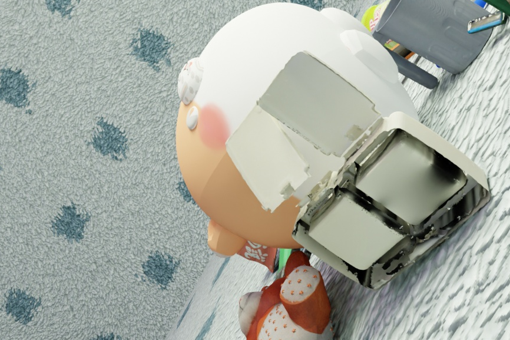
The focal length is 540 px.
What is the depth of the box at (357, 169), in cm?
43.3
